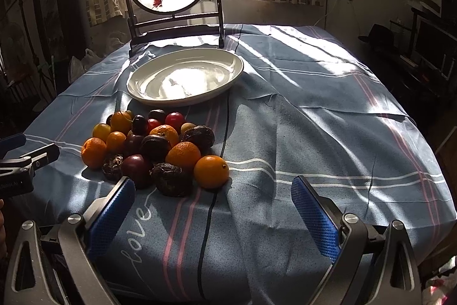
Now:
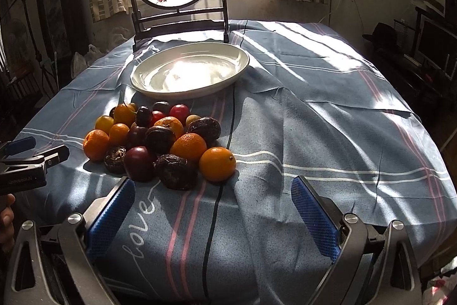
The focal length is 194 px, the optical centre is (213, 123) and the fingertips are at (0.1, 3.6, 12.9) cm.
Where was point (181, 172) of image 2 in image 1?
[176, 180]
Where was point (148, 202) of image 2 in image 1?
[145, 208]
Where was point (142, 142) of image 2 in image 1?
[138, 150]
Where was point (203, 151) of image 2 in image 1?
[197, 159]
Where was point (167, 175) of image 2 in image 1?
[163, 183]
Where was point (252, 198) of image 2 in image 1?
[245, 205]
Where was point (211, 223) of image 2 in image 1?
[205, 229]
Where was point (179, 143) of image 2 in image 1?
[174, 152]
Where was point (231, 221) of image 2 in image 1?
[224, 228]
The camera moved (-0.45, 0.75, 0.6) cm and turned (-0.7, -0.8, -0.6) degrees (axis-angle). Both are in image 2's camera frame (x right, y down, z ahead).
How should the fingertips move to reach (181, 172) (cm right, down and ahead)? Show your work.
In image 1: (176, 180)
Lens distortion: small
Corrected for the turn = (176, 180) rotated by (0.7, 0.8, 0.6) degrees = (178, 177)
Parallax in y = 177 − 172 = 5 px, too small to triangulate
Depth by eye ≈ 18.8 cm
Right of the camera ≈ -3.2 cm
Down from the camera ≈ 4.9 cm
Offset = (right, down, depth) − fingertips = (-3.2, 4.9, 18.8) − (0.1, 3.6, 12.9) = (-3.3, 1.3, 5.9) cm
Between the fingers? no
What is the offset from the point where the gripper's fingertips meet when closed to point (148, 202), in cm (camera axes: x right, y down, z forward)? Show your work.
In image 1: (145, 208)
Lens distortion: too large to triangulate
Depth by eye ≈ 18.3 cm
Right of the camera ≈ -6.8 cm
Down from the camera ≈ 8.2 cm
Offset = (right, down, depth) − fingertips = (-6.8, 8.2, 18.3) − (0.1, 3.6, 12.9) = (-6.9, 4.6, 5.4) cm
Between the fingers? no
